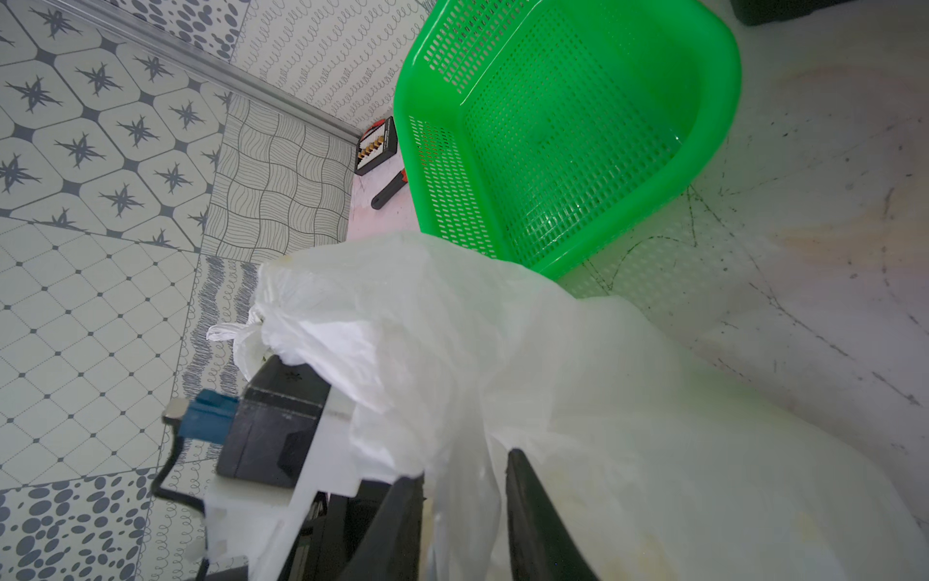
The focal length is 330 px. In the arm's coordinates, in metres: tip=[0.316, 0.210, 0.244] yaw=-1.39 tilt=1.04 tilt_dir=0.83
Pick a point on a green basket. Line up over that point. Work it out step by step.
Green basket: pixel (566, 105)
Where the gripper would land: (676, 423)
Error right in the image ≈ -0.052 m
Error up in the image ≈ 0.300 m
Image right, in the arm's axes = (cos(yaw), sin(yaw)) = (cos(-1.39), sin(-1.39)) = (0.180, -0.984)
Image up, in the arm's axes = (-sin(yaw), cos(yaw)) = (0.984, 0.180)
Move = error right × image right + error up × image up = -0.052 × (0.180, -0.984) + 0.300 × (0.984, 0.180) = (0.286, 0.105) m
Target = tip + move = (0.316, 0.210) + (0.286, 0.105) = (0.602, 0.315) m
Distance to move = √(0.286² + 0.105²) = 0.305 m
Lined up to begin with (within 0.02 m)? 0.305 ≥ 0.02, so no
